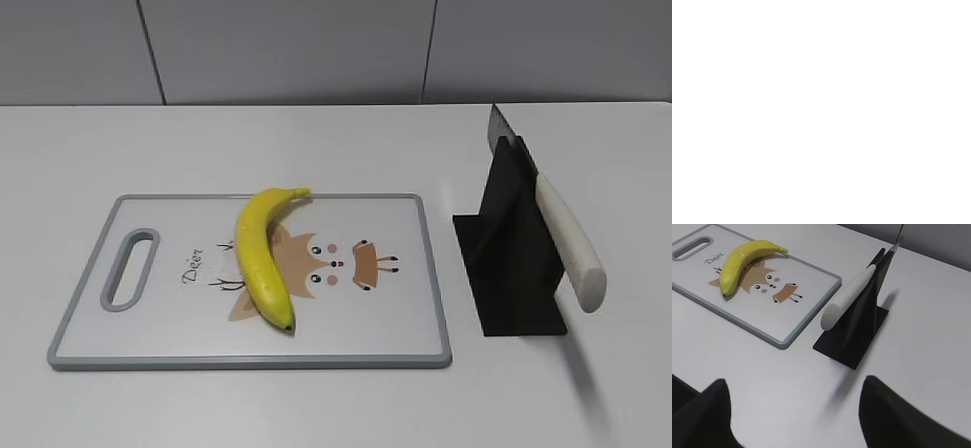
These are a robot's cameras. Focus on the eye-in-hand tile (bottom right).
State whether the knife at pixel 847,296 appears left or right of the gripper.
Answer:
Right.
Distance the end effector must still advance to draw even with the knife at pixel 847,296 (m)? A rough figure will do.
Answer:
About 0.19 m.
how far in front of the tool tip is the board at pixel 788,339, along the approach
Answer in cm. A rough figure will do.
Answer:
About 30 cm.
